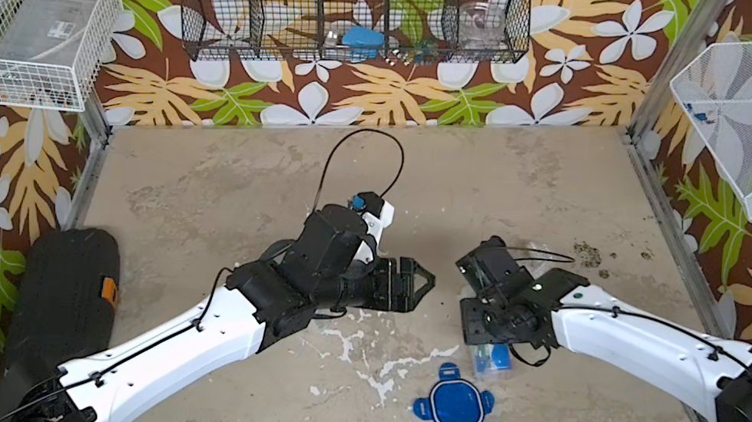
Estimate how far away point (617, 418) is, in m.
0.855
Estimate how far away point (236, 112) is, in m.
1.244
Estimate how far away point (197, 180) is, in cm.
115.0
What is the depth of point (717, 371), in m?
0.468
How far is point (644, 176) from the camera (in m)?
1.197
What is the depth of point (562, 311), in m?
0.597
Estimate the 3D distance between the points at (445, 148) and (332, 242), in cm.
67.8
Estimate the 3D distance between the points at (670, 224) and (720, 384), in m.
0.763
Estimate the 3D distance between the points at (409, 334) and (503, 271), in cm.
29.1
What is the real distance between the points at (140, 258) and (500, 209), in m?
0.688
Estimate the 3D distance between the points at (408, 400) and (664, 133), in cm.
79.7
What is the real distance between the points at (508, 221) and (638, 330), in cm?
55.2
